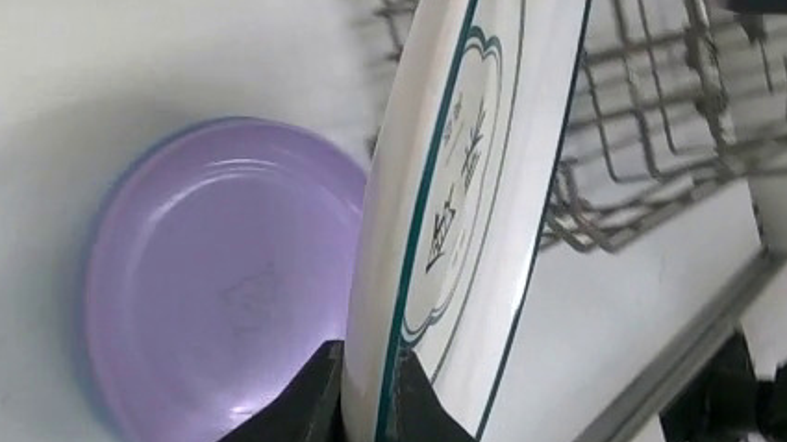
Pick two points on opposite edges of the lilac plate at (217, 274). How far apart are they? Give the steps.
Actual span ≈ 18.3 cm
Opposite edges: (93, 382), (343, 154)
Span in the image = √((343 - 93)² + (382 - 154)²) = 338 px
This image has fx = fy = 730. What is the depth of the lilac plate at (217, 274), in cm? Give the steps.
Distance = focal length · actual span / span in the image = 730 · 18.3 / 338 = 39.5 cm
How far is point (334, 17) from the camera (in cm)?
49.1
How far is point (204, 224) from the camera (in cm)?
38.6
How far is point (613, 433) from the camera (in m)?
0.684
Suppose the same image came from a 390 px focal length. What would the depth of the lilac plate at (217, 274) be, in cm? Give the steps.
Distance = focal length · actual span / span in the image = 390 · 18.3 / 338 = 21.1 cm
